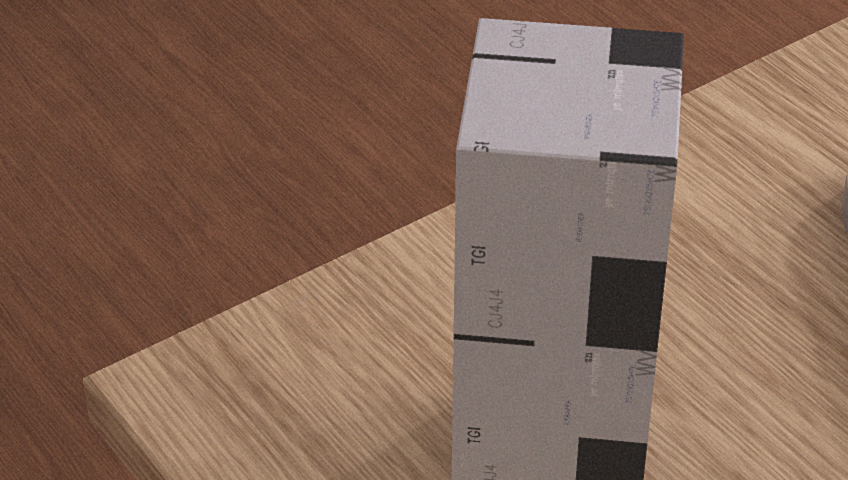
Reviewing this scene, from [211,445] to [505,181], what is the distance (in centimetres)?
21.3

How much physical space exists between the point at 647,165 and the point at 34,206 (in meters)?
1.331

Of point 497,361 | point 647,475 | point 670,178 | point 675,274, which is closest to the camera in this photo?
point 670,178

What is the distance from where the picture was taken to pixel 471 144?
0.672m

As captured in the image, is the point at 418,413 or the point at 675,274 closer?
the point at 418,413

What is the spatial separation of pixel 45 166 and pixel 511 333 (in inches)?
51.45

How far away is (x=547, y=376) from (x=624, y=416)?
33 mm

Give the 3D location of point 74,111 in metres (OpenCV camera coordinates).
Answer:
(-0.340, -0.125, 2.029)

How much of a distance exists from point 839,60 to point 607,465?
333 mm

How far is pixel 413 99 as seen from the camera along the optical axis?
2044mm

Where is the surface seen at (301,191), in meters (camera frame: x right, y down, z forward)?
(-0.114, -0.045, 1.941)

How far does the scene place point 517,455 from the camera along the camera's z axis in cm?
76.6

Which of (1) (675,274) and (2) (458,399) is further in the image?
(1) (675,274)

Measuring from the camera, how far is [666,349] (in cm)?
86.9

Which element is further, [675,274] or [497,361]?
[675,274]

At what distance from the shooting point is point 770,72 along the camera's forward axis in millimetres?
1009

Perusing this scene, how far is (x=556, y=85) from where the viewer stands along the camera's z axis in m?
0.695

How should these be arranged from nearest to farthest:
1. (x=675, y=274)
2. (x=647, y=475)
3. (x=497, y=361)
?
(x=497, y=361) < (x=647, y=475) < (x=675, y=274)

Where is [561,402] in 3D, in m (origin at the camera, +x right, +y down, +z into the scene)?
(0.049, 0.058, 0.744)

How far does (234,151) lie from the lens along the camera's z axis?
198.4cm

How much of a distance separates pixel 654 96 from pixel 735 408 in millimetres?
198

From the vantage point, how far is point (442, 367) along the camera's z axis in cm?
86.1

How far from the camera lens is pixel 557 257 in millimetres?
698
